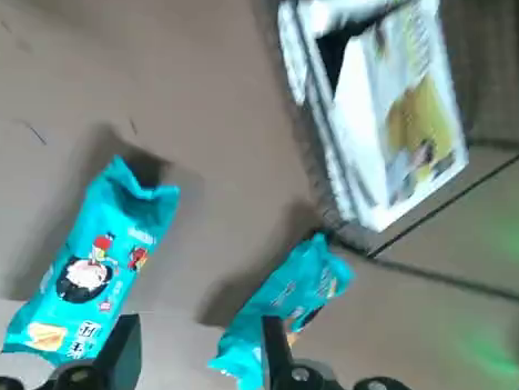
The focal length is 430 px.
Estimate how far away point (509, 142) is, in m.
0.413
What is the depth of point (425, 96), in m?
0.285
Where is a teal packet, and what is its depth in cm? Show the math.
Position in the image: (65, 322)
Endpoints: (43, 356), (141, 186)
Apparent size = sqrt((141 - 43)^2 + (356 - 186)^2) = 196 px
True size: about 11.0 cm
Depth = focal length * true size / apparent size = 430 * 11.0 / 196 = 24.1 cm
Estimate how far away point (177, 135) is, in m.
0.282
